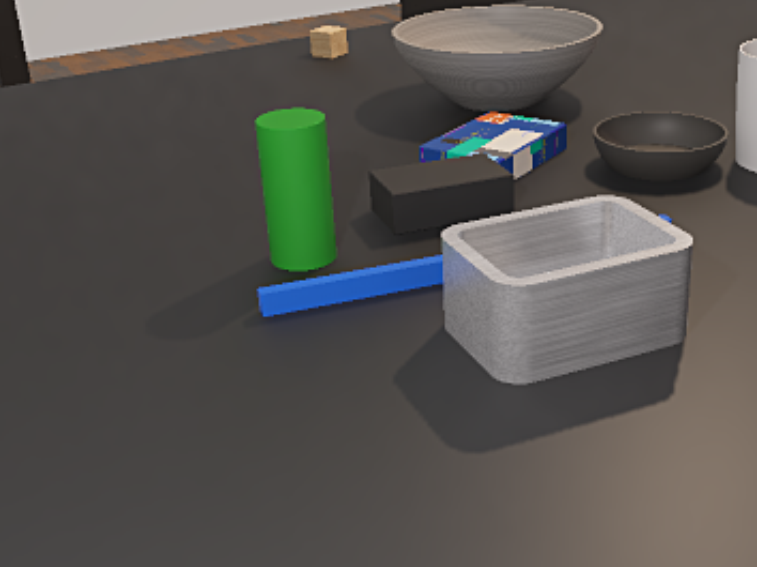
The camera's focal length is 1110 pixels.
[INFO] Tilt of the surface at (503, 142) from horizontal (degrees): 0
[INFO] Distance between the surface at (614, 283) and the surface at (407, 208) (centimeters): 19.3
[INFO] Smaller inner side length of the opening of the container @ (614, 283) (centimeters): 6.3
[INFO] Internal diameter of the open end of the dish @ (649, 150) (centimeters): 8.5
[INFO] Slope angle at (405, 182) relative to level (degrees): 2
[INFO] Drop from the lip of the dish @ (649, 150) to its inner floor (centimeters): 2.0
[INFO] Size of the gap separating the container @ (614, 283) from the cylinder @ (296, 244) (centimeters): 9.9
